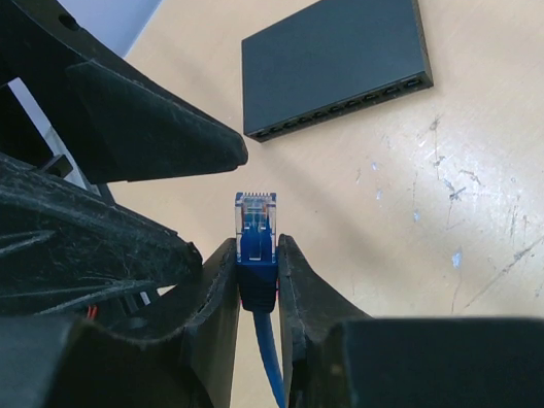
Operator: Estimate how far from the lens the spot at pixel (x=129, y=9) is. I need it in inches. Just the number.
Robot: 22.3
Operator: How far is the blue plug located at (x=257, y=224) from where the picture was taken? I need it in inches. Just the number.
Robot: 4.6
Operator: Along the viewing direction, how far away is the black switch located at (x=339, y=52)? I need it in inches. Just the number.
Robot: 12.4
